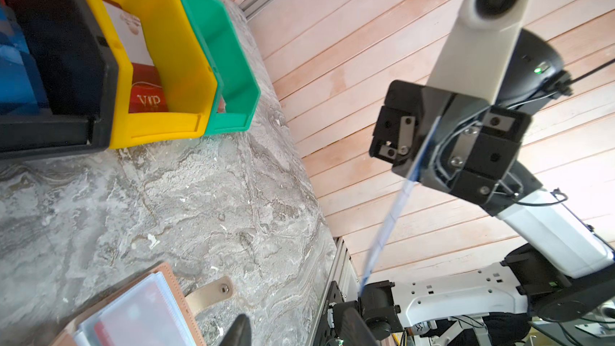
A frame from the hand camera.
hand lateral shift for the pale card @ x=128, y=33 - 0.182 meters to the left
the yellow bin @ x=167, y=127 lateral position vs fingertips - 0.131 meters to the left
remaining TCP advance to the pale card @ x=128, y=33 - 0.253 meters
